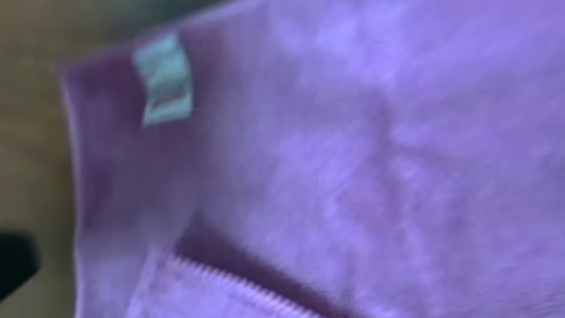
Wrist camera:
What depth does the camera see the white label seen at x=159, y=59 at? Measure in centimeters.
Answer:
27.2 centimeters.
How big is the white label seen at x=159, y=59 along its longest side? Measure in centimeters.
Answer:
3.5 centimeters.
